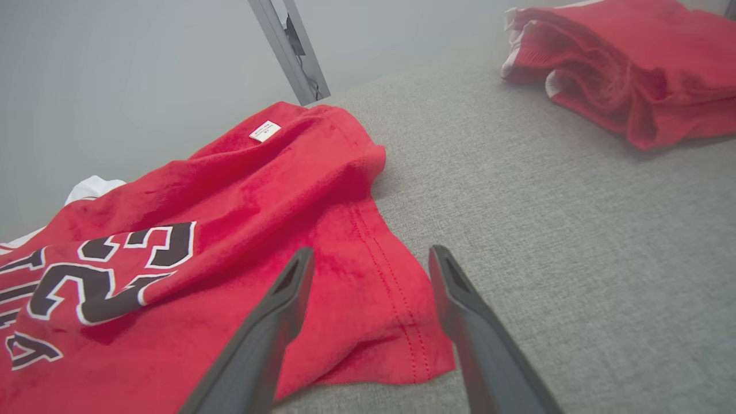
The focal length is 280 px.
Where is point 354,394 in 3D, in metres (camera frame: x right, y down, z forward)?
(-0.005, 0.074, 0.111)

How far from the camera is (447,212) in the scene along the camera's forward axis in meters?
0.15

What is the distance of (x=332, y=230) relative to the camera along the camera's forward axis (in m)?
0.16

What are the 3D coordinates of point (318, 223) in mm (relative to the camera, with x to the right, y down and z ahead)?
(-27, 10, 163)

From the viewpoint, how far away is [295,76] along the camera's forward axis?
0.58 metres

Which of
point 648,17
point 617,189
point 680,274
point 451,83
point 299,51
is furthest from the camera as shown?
point 299,51

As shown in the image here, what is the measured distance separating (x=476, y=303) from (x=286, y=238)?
0.381 feet

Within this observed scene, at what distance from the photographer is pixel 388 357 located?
0.377 ft

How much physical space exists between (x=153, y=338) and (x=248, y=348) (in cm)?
12.2

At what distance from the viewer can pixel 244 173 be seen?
233 millimetres

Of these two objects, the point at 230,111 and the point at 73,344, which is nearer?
the point at 73,344

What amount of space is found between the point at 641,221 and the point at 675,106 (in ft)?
0.19

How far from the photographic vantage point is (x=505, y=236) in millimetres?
136

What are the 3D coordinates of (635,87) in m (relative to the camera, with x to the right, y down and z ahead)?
(0.129, -0.057, 0.130)

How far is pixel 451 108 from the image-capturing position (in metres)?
0.23

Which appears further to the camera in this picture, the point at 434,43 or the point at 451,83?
the point at 434,43

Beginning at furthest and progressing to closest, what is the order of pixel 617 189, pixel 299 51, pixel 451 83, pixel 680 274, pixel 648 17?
pixel 299 51, pixel 451 83, pixel 648 17, pixel 617 189, pixel 680 274

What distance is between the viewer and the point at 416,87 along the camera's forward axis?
27.7 cm

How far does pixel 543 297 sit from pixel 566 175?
7.2 centimetres

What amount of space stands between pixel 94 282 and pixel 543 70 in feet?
1.05

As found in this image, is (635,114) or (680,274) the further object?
(635,114)

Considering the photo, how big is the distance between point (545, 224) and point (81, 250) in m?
0.28

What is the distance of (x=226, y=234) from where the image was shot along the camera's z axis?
0.18m
